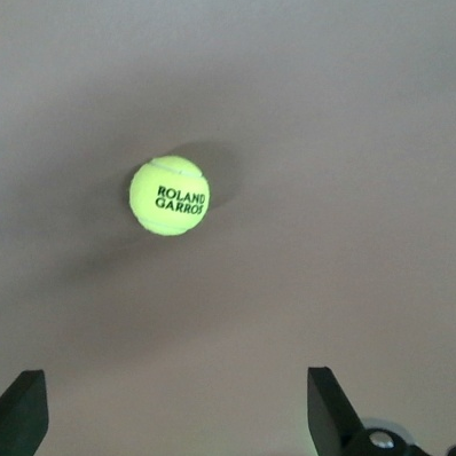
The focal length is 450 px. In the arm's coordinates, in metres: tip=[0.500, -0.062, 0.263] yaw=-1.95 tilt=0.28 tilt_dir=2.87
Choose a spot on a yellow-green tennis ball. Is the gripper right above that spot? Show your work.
Yellow-green tennis ball: pixel (170, 189)
Where the gripper would land: (181, 185)
Offset right in the image: about -0.010 m
Offset up in the image: about -0.002 m
Image right, in the arm's axes = (cos(yaw), sin(yaw)) = (cos(-1.95), sin(-1.95)) = (-0.370, -0.929)
Image up, in the arm's axes = (-sin(yaw), cos(yaw)) = (0.929, -0.370)
Move = offset right * image right + offset up * image up = -0.010 * (-0.370, -0.929) + (-0.002) * (0.929, -0.370) = (0.002, 0.010) m
Target = tip + move = (0.500, -0.062) + (0.002, 0.010) = (0.502, -0.052) m
Distance to move = sqrt(0.002^2 + 0.010^2) = 0.010 m
Lined up (within 0.02 m)? 0.010 < 0.02, so yes
